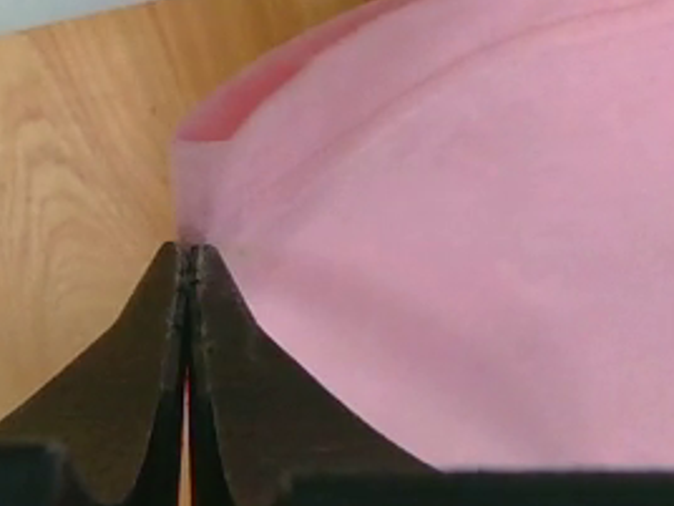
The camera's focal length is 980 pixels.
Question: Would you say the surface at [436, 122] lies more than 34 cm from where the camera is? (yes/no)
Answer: No.

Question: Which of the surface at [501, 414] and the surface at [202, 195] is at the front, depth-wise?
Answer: surface at [202, 195]

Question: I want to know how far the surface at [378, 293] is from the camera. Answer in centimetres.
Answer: 24.9

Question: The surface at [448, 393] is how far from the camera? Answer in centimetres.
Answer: 26.7

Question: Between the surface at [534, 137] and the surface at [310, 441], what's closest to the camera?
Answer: surface at [310, 441]

